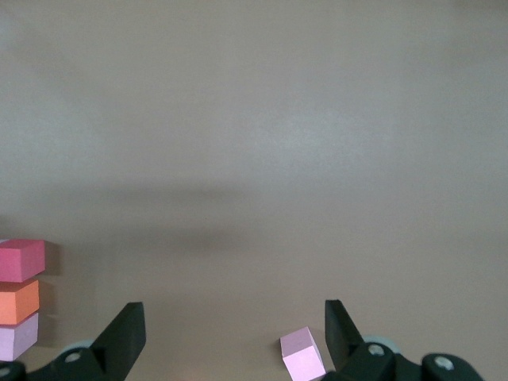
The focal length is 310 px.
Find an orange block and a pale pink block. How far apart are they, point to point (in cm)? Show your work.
Orange block: at (18, 297), depth ≈ 54.1 cm
Pale pink block: at (18, 337), depth ≈ 54.9 cm
Difference across the image ≈ 7.5 cm
Depth difference = 54.9 - 54.1 = 0.8 cm
Distance = √(difference across the image² + depth difference²) = √(7.5² + 0.8²) = 7.5 cm
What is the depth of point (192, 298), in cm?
59.3
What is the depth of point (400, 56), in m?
0.55
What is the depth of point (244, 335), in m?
0.60
